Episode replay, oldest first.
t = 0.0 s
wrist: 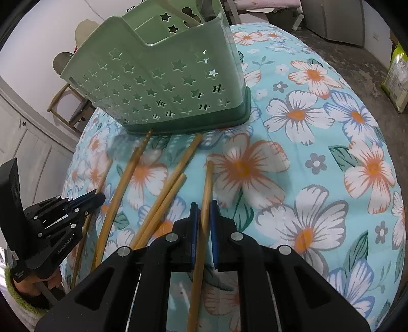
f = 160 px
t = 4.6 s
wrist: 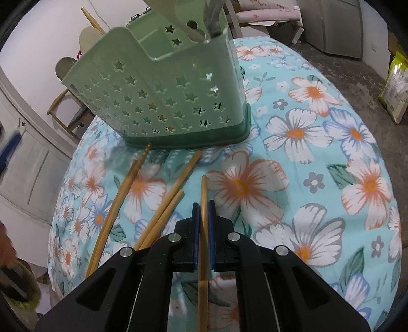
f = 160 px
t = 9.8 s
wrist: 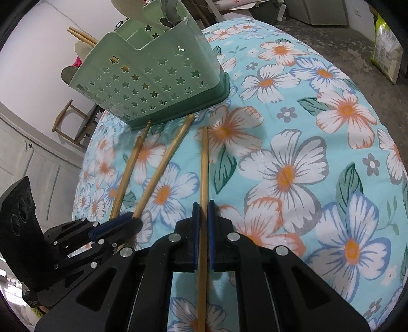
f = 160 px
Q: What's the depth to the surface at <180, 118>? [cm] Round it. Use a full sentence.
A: Measured from the camera, the surface at <180, 118> is 19 centimeters away.
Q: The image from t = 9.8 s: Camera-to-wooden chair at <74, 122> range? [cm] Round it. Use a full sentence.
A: The distance between the lens and the wooden chair at <74, 122> is 120 centimeters.
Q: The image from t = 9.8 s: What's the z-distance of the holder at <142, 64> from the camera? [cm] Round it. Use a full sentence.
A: The holder at <142, 64> sits 12 centimeters from the camera.
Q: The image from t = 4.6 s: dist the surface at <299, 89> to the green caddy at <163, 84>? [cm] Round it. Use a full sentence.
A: The green caddy at <163, 84> lies at a distance from the surface at <299, 89> of about 15 centimeters.
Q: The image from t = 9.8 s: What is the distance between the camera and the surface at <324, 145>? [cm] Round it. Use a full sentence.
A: The surface at <324, 145> appears at a camera distance of 9 centimeters.
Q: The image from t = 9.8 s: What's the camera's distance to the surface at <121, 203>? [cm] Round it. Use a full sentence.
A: The distance between the lens and the surface at <121, 203> is 18 centimeters.
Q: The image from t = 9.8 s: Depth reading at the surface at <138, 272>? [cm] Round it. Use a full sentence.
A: Relative to the camera, the surface at <138, 272> sits at a depth of 6 centimeters.
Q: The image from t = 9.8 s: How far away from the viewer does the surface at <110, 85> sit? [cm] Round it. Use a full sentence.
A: Relative to the camera, the surface at <110, 85> sits at a depth of 14 centimeters.
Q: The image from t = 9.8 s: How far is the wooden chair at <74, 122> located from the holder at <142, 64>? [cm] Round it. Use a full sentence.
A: A straight line from the wooden chair at <74, 122> to the holder at <142, 64> would be 174 centimeters long.
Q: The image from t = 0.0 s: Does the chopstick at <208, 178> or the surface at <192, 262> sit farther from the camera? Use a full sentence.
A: As for the chopstick at <208, 178> and the surface at <192, 262>, the farther away is the chopstick at <208, 178>.
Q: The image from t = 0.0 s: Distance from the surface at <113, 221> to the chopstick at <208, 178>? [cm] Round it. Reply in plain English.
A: Straight-line distance, the chopstick at <208, 178> to the surface at <113, 221>: 12 centimeters.
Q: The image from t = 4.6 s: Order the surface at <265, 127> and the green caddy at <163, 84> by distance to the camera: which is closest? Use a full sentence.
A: Between the surface at <265, 127> and the green caddy at <163, 84>, the one closer to the camera is the green caddy at <163, 84>.
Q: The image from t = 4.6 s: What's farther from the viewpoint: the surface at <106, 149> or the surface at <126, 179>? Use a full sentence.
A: Of the surface at <106, 149> and the surface at <126, 179>, the one with the larger depth is the surface at <106, 149>.
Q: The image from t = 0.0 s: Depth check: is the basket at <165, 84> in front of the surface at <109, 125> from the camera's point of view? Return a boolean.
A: True
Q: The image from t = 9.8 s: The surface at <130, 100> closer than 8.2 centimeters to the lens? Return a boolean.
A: False
